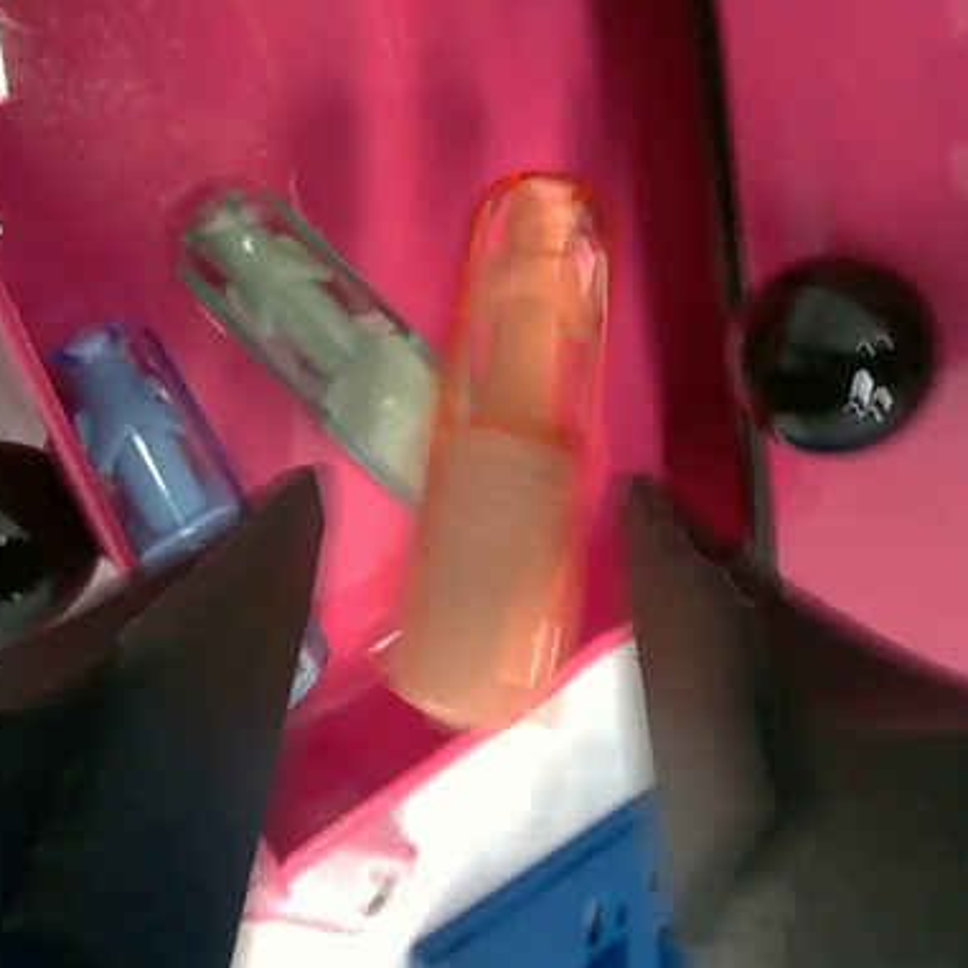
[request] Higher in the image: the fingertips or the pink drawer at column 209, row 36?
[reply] the pink drawer at column 209, row 36
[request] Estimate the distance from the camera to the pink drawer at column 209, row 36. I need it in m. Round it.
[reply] 0.16 m
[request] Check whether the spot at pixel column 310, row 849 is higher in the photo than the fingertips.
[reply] no
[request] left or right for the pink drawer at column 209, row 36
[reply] left
